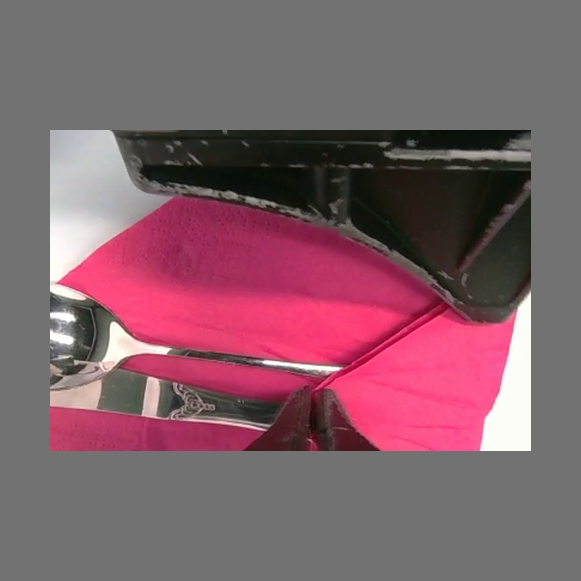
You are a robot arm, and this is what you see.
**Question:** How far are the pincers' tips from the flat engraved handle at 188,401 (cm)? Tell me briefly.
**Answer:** The gap is 4.9cm.

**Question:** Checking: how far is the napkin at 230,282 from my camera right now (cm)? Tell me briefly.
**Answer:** I'd say 16.6cm.

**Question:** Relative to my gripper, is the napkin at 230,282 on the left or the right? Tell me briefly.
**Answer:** Left, no doubt.

